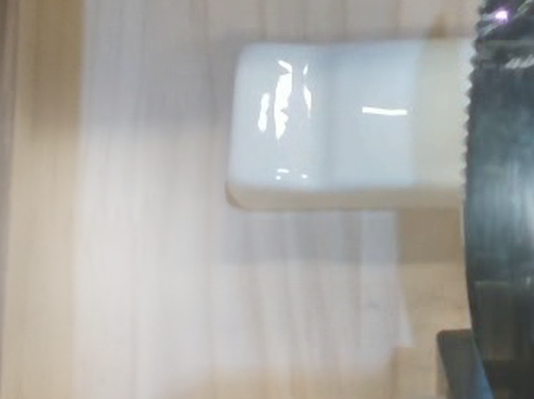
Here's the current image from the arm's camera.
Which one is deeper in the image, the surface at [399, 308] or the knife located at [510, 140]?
The surface at [399, 308].
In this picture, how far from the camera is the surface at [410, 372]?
About 0.255 meters.
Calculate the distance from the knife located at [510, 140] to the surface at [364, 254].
About 0.105 meters.
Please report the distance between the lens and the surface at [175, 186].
About 0.276 meters.
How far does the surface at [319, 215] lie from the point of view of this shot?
About 0.266 meters.
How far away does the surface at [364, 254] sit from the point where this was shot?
About 0.263 meters.
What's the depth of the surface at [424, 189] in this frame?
About 0.243 meters.
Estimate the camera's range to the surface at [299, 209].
About 0.260 meters.
